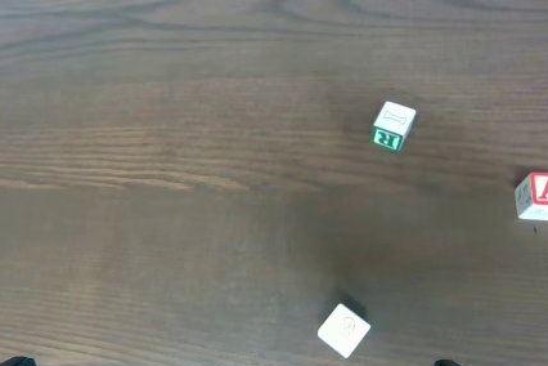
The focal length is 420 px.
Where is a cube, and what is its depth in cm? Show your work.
Position in the image: (395, 120)
Edge pixels: (384, 146), (400, 105)
Apparent size = sqrt((400 - 384)^2 + (146 - 105)^2) = 44 px
Physical size: about 3.9 cm
Depth = focal length * physical size / apparent size = 420 * 3.9 / 44 = 37.2 cm
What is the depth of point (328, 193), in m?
0.406
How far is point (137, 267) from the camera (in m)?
0.418
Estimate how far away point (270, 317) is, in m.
0.375
